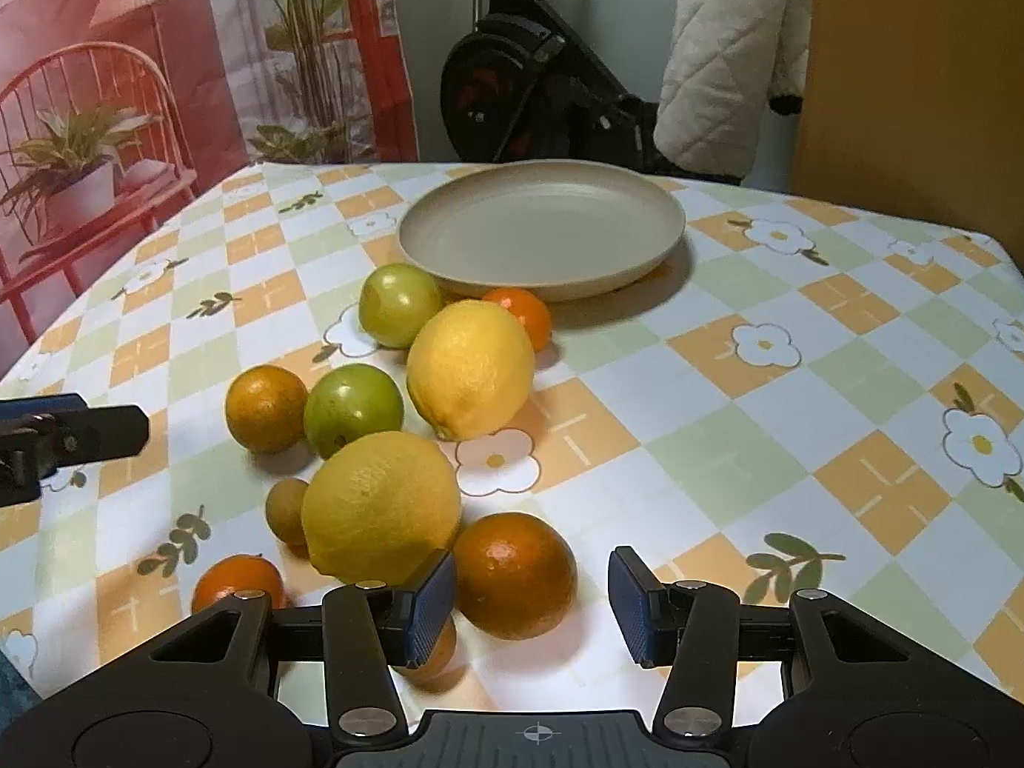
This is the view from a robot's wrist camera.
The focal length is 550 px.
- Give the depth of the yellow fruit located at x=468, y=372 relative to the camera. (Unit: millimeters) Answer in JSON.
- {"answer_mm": 225}
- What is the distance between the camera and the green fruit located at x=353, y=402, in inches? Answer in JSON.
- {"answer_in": 8.9}
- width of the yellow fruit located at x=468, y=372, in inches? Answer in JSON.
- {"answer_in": 2.3}
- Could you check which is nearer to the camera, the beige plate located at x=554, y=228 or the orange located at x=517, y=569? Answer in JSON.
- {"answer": "orange"}
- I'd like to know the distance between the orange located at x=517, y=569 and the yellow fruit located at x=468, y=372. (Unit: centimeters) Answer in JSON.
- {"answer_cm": 9.2}
